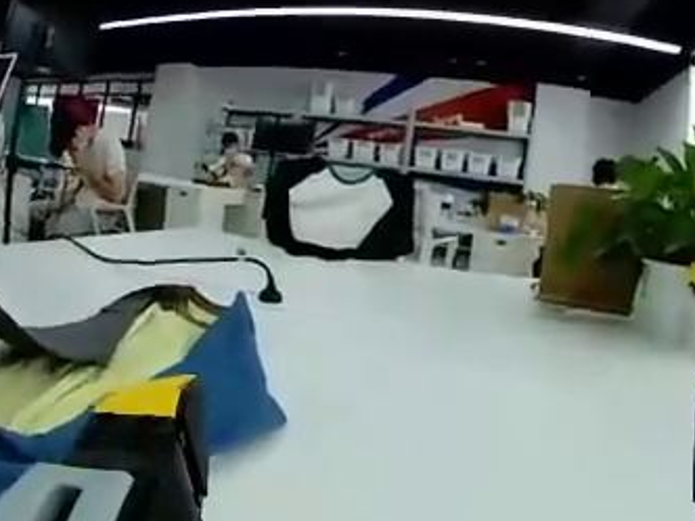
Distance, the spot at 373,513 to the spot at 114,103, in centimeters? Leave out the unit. 746.2
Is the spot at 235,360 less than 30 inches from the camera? Yep.
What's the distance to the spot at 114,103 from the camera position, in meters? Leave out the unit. 6.114
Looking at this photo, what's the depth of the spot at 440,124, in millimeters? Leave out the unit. 5124
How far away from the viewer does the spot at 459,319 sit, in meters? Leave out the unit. 0.707
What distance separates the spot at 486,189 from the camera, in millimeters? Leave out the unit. 4944
